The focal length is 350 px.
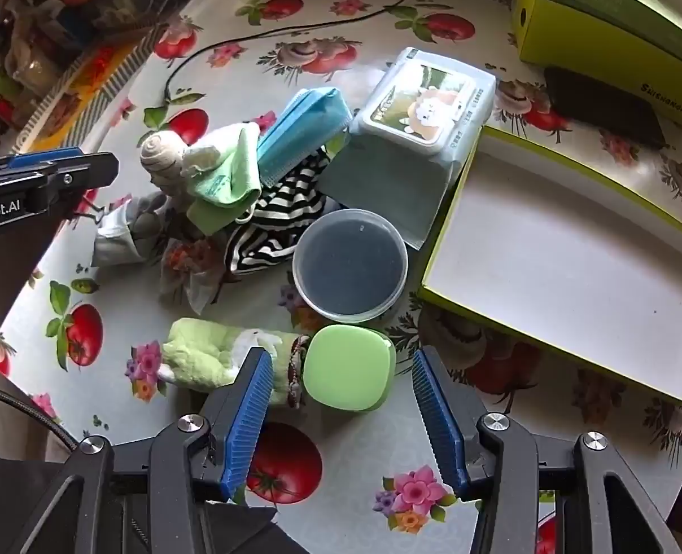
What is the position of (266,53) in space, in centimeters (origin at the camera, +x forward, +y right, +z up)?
(36.4, -9.4, 28.0)

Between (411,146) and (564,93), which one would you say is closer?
(411,146)

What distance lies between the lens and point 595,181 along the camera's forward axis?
232 mm

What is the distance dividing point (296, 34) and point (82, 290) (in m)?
0.409

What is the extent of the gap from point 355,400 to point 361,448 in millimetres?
73

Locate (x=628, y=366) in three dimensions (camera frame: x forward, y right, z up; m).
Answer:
(0.207, 0.238, -0.077)

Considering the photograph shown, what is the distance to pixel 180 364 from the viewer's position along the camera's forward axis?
0.227m

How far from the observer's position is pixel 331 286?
0.692ft

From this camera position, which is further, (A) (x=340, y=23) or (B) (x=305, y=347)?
(A) (x=340, y=23)

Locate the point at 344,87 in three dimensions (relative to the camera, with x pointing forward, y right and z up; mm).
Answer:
(326, 4, 198)

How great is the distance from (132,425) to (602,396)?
1.335 feet

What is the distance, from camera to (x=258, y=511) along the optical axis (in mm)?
224

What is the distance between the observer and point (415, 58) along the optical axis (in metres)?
0.252

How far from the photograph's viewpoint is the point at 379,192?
0.801ft

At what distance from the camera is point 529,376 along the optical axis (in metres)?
0.226

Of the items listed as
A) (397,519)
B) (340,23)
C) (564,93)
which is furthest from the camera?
(340,23)

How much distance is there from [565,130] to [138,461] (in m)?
0.402

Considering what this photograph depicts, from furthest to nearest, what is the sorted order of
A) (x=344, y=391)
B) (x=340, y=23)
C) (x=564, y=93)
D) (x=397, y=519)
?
(x=340, y=23) > (x=564, y=93) > (x=397, y=519) > (x=344, y=391)

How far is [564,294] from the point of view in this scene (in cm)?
23.4

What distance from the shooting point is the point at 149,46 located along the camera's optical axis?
0.416 metres

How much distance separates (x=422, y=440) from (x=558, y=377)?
0.115 metres

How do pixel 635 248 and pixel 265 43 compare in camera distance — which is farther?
pixel 265 43

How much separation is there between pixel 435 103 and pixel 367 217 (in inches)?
4.14
